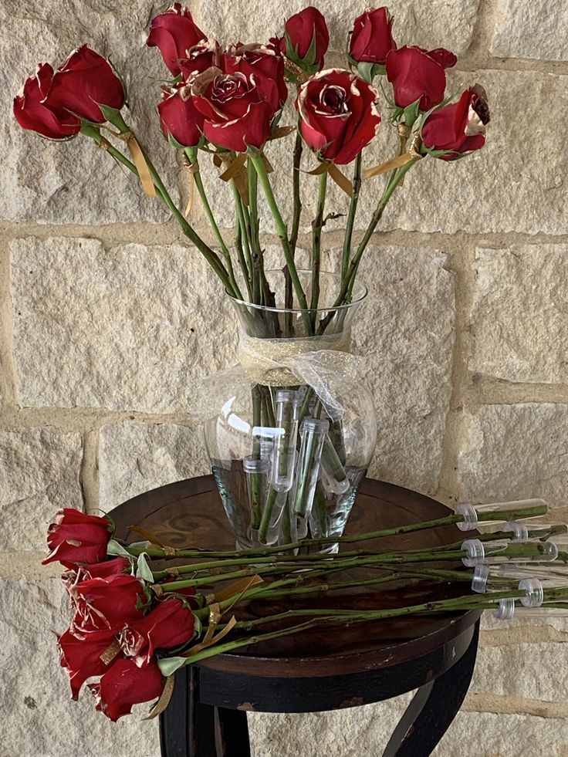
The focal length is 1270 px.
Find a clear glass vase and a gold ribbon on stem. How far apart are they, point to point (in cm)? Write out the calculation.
Clear glass vase: pixel (293, 421), depth ≈ 122.7 cm
Gold ribbon on stem: pixel (139, 163), depth ≈ 123.7 cm
Difference across the image ≈ 29.3 cm
Depth difference = 123.7 - 122.7 = 1.0 cm
Distance = √(difference across the image² + depth difference²) = √(29.3² + 1.0²) = 29.3 cm
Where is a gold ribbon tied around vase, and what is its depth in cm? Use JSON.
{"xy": [303, 365], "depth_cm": 120.8}
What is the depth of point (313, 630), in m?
1.167
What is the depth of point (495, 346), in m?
1.483
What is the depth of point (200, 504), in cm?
138.2
